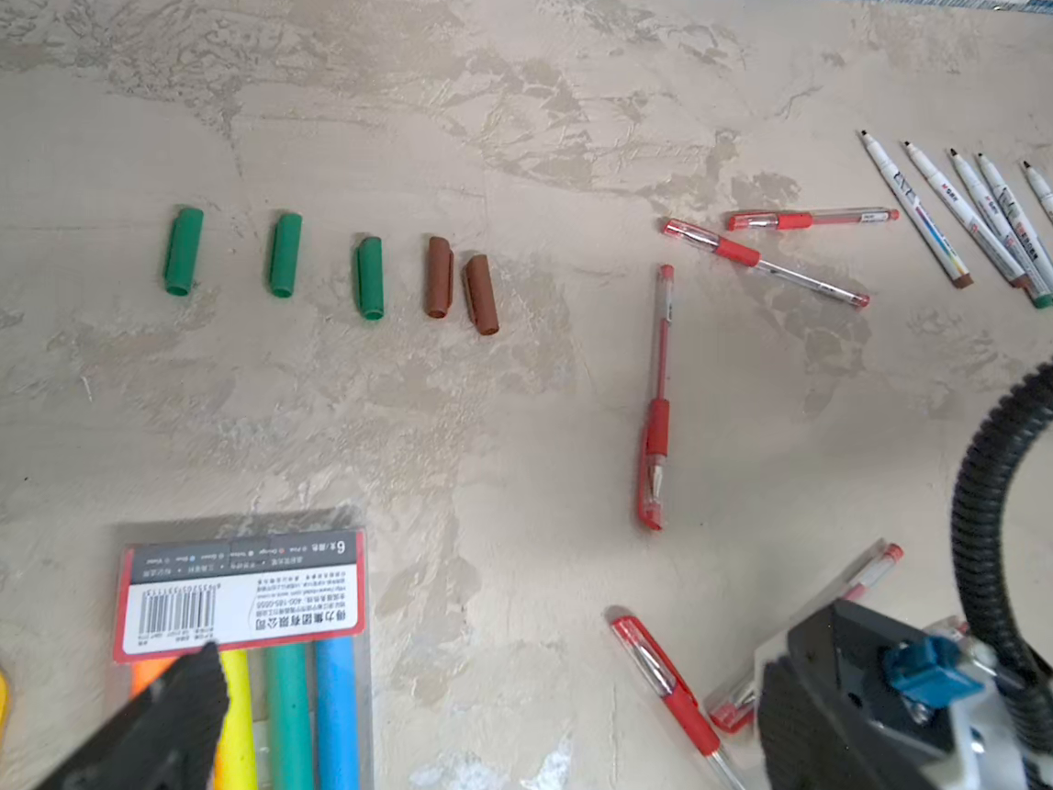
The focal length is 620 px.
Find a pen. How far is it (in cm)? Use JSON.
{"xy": [736, 252], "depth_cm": 39.1}
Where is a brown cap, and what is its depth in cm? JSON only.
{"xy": [479, 290], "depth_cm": 33.3}
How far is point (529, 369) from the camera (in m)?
0.331
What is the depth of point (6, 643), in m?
0.232
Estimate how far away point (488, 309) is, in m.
0.330
